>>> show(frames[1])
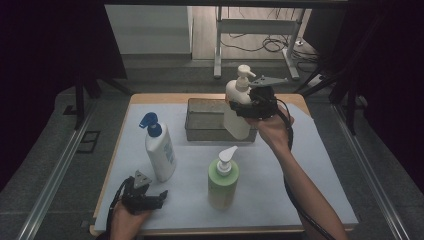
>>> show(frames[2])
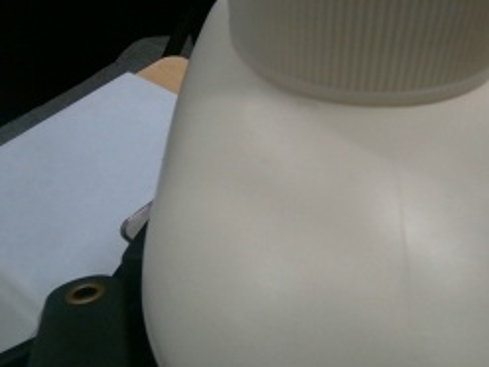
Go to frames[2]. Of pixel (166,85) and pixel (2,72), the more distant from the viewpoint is pixel (2,72).
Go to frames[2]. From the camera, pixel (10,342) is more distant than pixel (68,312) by 10 in.
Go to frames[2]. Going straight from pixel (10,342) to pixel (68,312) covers 12 in.
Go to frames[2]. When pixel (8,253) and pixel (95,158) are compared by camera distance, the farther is pixel (95,158).
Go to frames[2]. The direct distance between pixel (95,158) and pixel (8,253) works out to 5 in.
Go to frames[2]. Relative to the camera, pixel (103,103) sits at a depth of 21 in.
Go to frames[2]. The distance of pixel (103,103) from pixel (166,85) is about 3 in.
